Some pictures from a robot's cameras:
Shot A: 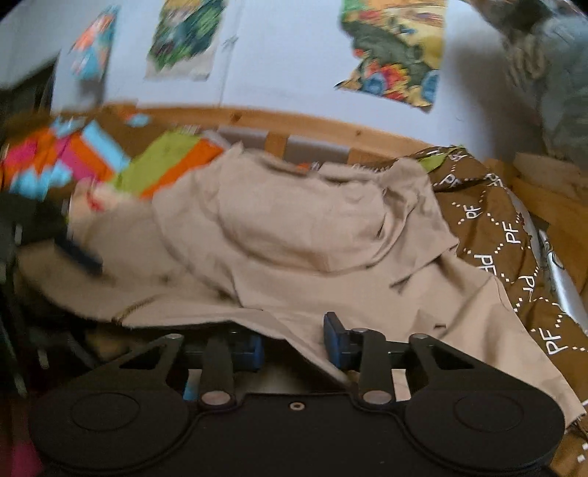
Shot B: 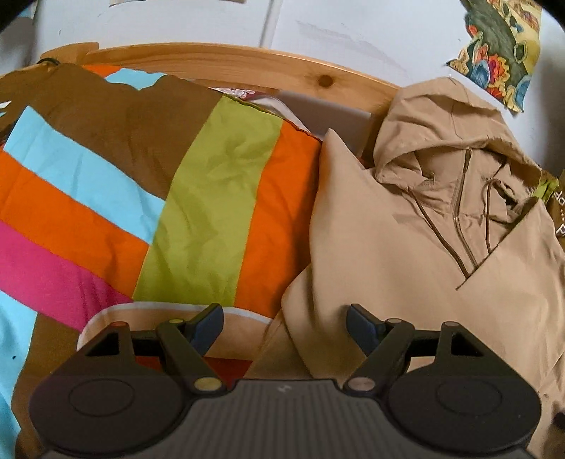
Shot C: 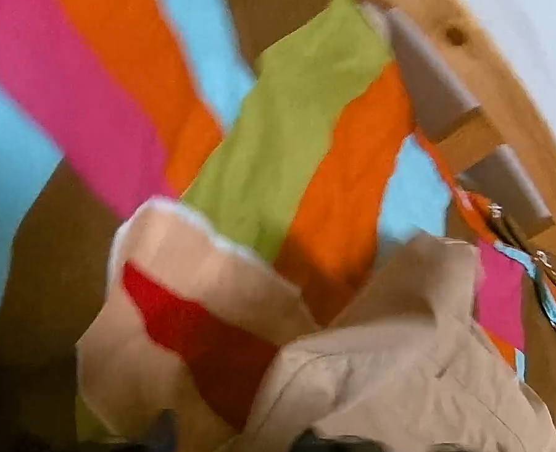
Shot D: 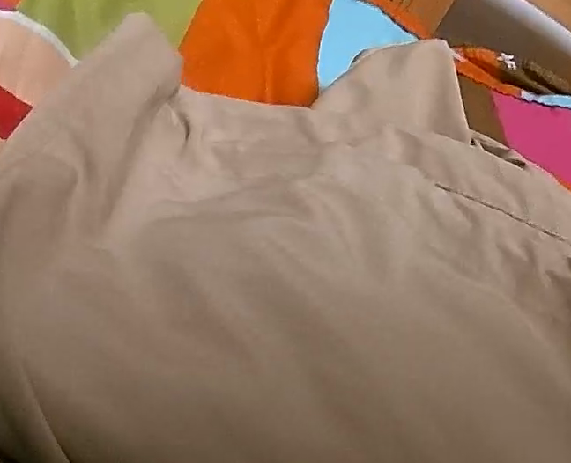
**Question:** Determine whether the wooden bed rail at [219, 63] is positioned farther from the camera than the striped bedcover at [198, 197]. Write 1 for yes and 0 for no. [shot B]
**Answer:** 1

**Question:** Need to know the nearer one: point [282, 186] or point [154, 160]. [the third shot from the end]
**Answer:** Point [154, 160] is closest.

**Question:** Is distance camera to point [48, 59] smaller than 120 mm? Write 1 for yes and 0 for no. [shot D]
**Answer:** 0

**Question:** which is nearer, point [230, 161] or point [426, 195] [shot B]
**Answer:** Point [230, 161] is in front.

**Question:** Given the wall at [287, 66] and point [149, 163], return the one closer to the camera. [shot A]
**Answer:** point [149, 163]

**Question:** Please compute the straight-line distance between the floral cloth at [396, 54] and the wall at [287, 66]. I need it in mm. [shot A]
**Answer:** Just about 274 mm.

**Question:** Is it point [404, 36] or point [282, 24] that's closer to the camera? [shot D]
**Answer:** Point [282, 24] is closest.

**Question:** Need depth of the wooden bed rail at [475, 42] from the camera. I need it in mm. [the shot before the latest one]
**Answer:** It's 393 mm away.

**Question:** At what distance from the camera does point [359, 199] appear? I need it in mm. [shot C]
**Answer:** Maybe 325 mm.

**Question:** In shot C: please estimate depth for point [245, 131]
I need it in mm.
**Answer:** Looks like 226 mm.

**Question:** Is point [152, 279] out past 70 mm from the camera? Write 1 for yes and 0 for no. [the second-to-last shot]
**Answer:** 1

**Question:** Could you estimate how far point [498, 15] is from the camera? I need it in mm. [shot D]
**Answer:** 547 mm or so.

